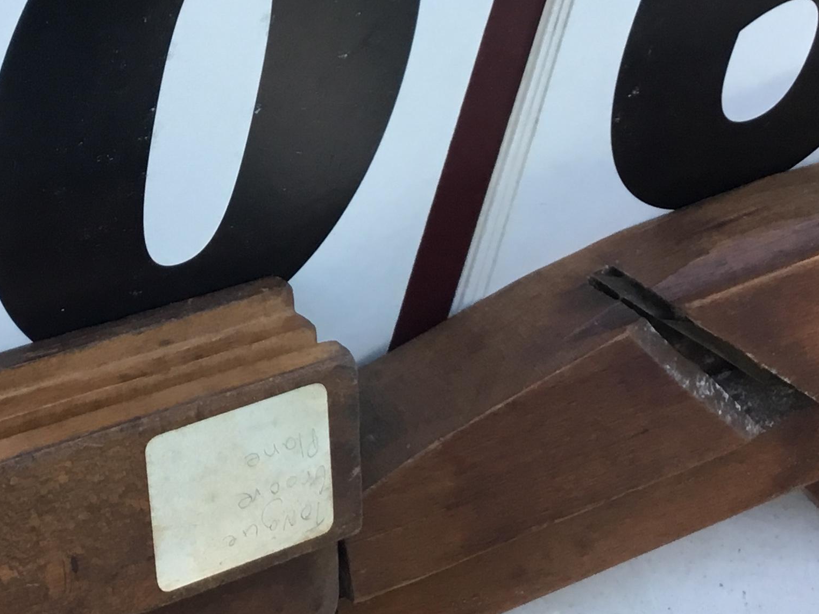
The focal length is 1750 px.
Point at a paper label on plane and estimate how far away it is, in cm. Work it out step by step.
Position in the image: (240, 486)
Endpoints: (154, 555), (330, 414)
Apparent span = √((330 − 154)² + (555 − 414)²) = 226 px
True span ≈ 4.7 cm
Distance = focal length × true span ÷ apparent span = 1750 × 4.7 ÷ 226 = 36.4 cm
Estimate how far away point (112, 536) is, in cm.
35.2
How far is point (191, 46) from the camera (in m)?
0.35
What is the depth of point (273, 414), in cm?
36.4
